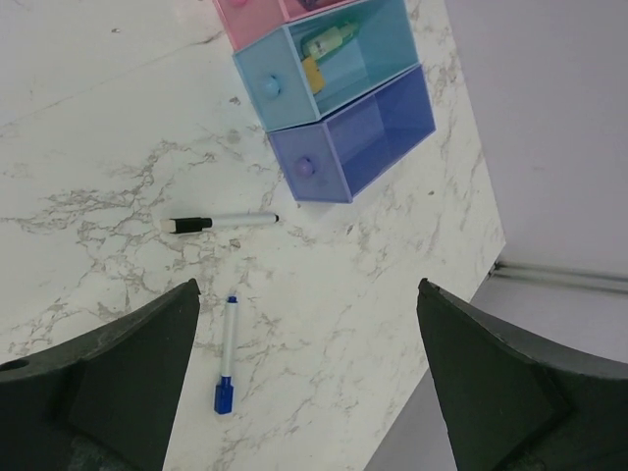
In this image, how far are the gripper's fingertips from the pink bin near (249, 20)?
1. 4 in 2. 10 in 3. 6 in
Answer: 2
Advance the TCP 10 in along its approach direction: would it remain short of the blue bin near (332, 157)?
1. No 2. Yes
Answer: 1
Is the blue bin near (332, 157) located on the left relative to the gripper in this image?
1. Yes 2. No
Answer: 2
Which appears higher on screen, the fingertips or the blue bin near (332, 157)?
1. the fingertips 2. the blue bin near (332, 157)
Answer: 2
